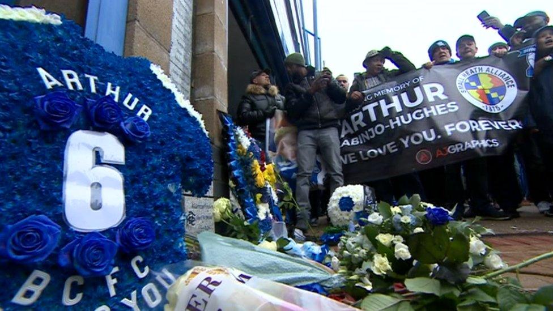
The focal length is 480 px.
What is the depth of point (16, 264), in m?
1.733
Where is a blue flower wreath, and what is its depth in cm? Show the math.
Position in the image: (238, 172)
Endpoints: (221, 113), (251, 222)
Apparent size = √((251 - 221)² + (222 - 113)²) = 113 px
Real size ≈ 79.6 cm
Depth = focal length · real size / apparent size = 480 · 79.6 / 113 = 338.1 cm
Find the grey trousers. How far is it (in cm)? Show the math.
Position in the image: (308, 163)
Endpoints: (300, 228), (325, 128)
Apparent size = √((325 - 300)² + (228 - 128)²) = 103 px
Real size ≈ 89.8 cm
Depth = focal length · real size / apparent size = 480 · 89.8 / 103 = 418.5 cm
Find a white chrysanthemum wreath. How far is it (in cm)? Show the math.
Position in the image: (345, 204)
Endpoints: (332, 224), (358, 184)
Apparent size = √((358 - 332)² + (224 - 184)²) = 48 px
Real size ≈ 35.5 cm
Depth = focal length · real size / apparent size = 480 · 35.5 / 48 = 355.0 cm
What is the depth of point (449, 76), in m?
4.552
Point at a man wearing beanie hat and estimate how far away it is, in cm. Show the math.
Position in the image: (489, 167)
Endpoints: (463, 34), (499, 220)
Apparent size = √((499 - 463)² + (220 - 34)²) = 189 px
Real size ≈ 170.4 cm
Depth = focal length · real size / apparent size = 480 · 170.4 / 189 = 432.8 cm
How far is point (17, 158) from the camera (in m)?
1.785
